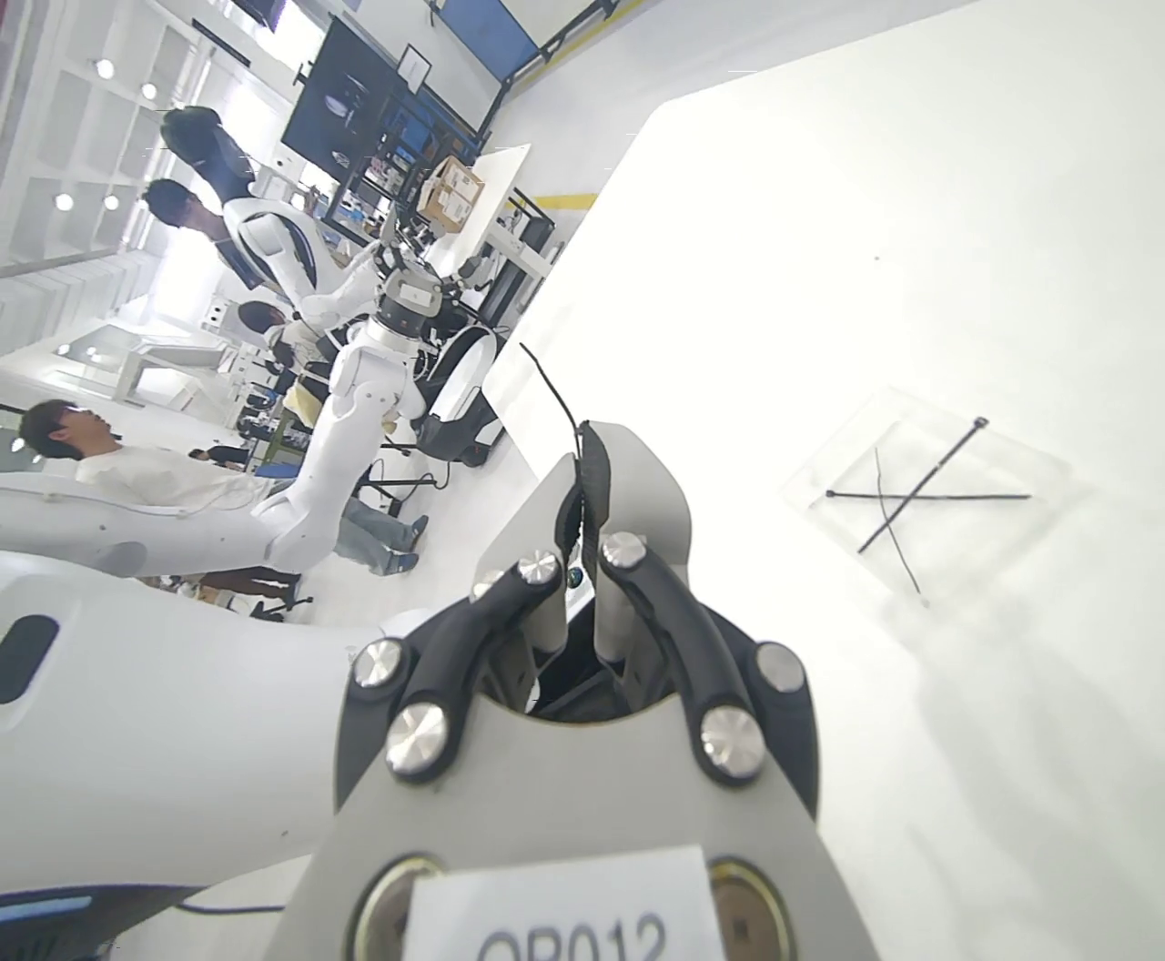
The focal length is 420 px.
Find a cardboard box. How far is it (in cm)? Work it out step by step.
Position in the image: (447, 198)
Endpoints: (433, 220), (467, 169)
Size in the image = √((467 − 433)² + (220 − 169)²) = 61 px
Physical size ≈ 24.2 cm
Depth = focal length × physical size / size in the image = 420 × 24.2 / 61 = 166.6 cm
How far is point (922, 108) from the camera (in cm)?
33.7
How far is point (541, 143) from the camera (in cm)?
328.9
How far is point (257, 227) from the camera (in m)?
1.359
